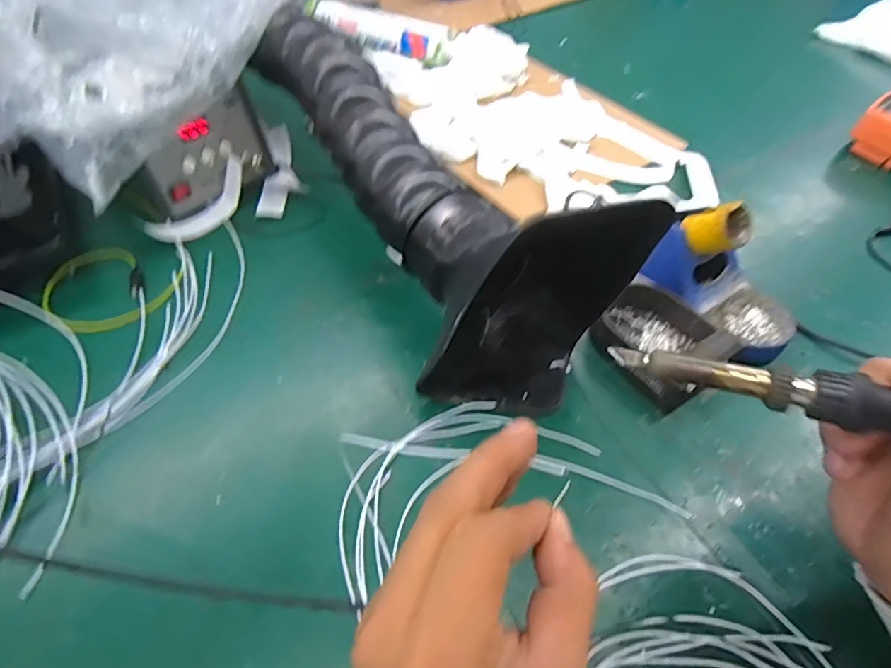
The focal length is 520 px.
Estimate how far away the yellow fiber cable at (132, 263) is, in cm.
44.2
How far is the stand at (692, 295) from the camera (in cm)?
40.3
